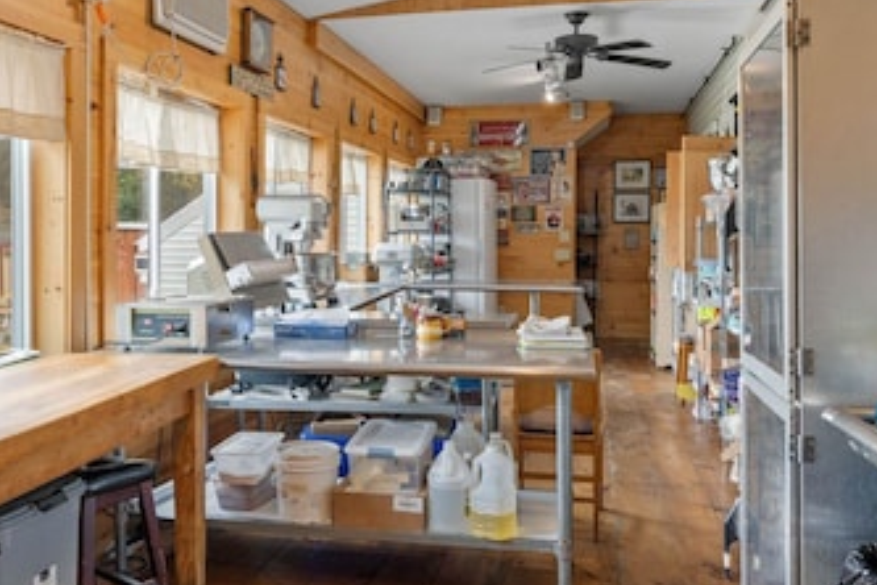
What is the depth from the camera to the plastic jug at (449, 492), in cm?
292.2
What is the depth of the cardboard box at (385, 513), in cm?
293.0
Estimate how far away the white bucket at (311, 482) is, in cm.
302.0
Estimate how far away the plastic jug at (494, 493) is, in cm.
284.4
